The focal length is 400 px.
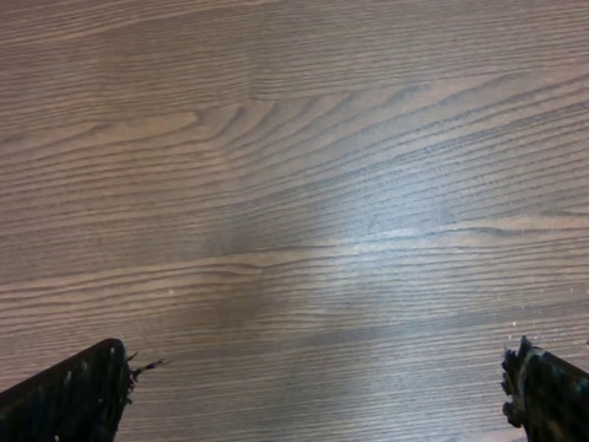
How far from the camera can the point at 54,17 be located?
35.8 centimetres

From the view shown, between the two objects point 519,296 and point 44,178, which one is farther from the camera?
point 44,178

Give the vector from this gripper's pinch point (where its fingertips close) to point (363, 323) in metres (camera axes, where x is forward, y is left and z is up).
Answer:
(0.216, -0.048, -0.047)

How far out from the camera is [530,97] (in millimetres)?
317

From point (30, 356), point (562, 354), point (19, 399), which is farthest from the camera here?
point (30, 356)

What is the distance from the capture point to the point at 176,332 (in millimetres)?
322

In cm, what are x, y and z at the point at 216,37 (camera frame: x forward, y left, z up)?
(34.5, 6.6, 15.6)

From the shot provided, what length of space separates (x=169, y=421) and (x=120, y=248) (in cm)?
14.1

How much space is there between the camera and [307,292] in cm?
31.7

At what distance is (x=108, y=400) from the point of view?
0.299 feet

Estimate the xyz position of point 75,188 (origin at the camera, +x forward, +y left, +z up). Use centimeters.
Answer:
(34.1, 17.9, 2.7)

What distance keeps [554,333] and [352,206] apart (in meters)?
0.188

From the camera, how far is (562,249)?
0.303m

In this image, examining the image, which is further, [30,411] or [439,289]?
[439,289]

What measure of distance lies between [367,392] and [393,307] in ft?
0.224

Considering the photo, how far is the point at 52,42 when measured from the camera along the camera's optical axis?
1.169 feet

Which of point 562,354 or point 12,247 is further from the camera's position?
point 12,247

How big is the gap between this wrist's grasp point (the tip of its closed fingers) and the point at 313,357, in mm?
229

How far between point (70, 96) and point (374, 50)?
0.260m

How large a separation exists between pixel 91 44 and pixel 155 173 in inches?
5.03

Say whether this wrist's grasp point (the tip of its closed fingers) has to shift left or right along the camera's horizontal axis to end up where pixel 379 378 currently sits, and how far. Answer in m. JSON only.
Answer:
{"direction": "right", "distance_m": 0.060}

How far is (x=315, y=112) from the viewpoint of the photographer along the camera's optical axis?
33.1 centimetres

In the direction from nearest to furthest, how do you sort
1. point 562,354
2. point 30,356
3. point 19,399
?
point 19,399 → point 562,354 → point 30,356

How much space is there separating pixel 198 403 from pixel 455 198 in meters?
0.260

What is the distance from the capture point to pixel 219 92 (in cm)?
33.9

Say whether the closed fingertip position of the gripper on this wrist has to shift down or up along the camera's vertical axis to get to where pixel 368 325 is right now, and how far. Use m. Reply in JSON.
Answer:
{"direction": "down", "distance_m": 0.049}

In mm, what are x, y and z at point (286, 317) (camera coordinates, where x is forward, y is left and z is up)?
(316, 6, -76)
